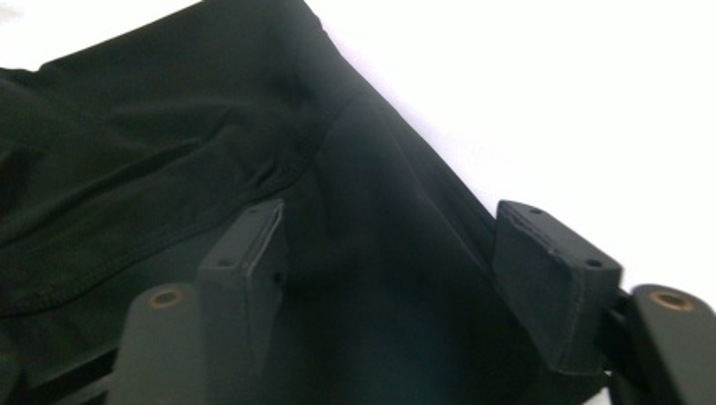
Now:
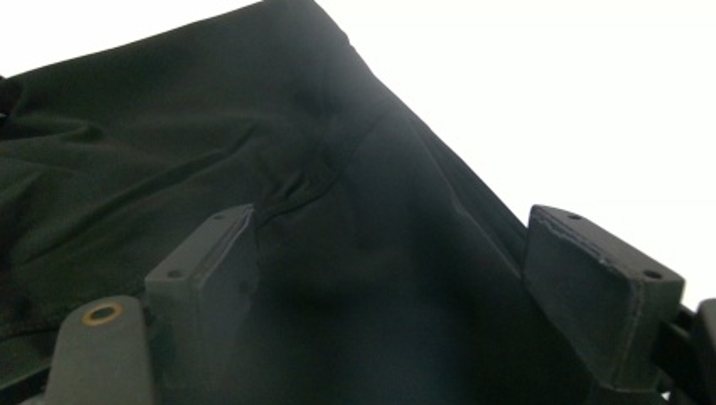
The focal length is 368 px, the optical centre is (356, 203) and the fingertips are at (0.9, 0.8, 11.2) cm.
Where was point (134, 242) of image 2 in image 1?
[106, 231]
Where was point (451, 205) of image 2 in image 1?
[415, 192]
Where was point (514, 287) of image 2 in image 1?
[475, 276]
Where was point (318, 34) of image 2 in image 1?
[291, 19]
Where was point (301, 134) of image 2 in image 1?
[273, 121]
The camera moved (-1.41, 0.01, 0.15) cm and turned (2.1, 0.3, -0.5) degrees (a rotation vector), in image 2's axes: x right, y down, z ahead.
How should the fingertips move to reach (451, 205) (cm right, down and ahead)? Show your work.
In image 1: (415, 192)
Lens distortion: small
Corrected for the turn = (415, 192) rotated by (-2.1, -0.3, 0.5) degrees = (413, 206)
Disparity in x = 413 - 451 = -38 px
Pixels from centre = 413 - 356 = 57 px
Depth = (focal length × move right - pixels from centre × move ahead) / disparity = (368 × (-1.41) - 57 × 0.15) / (-38) = (-518.88 - 8.55) / (-38) = -527.43 / (-38) = 13.9 cm
Right of the camera = (x - centre x) × depth / focal length = (451 - 356) × 13.9 / 368 = 3.6 cm
Down from the camera = (y - centre y) × depth / focal length = (205 - 203) × 13.9 / 368 = 0.1 cm
From the fingertips = (right, down, depth) - fingertips = (3.6, 0.1, 13.9) - (0.9, 0.8, 11.2) = (2.7, -0.7, 2.7) cm
If I closed now, would that point be between the fingertips? no
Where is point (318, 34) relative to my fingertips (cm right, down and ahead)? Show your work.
In image 1: (291, 19)
Lens distortion: small
Corrected for the turn = (291, 19) rotated by (-2.1, -0.3, 0.5) degrees = (292, 35)
Disparity in x = 292 - 318 = -26 px
Pixels from centre = 292 - 356 = -64 px
Depth = (focal length × move right - pixels from centre × move ahead) / disparity = (368 × (-1.41) - (-64) × 0.15) / (-26) = (-518.88 - (-9.6)) / (-26) = -509.28 / (-26) = 19.6 cm
Right of the camera = (x - centre x) × depth / focal length = (318 - 356) × 19.6 / 368 = -2.0 cm
Down from the camera = (y - centre y) × depth / focal length = (34 - 203) × 19.6 / 368 = -9.0 cm
From the fingertips = (right, down, depth) - fingertips = (-2.0, -9.0, 19.6) - (0.9, 0.8, 11.2) = (-2.9, -9.8, 8.4) cm
If I closed now, would that point be between the fingertips? no
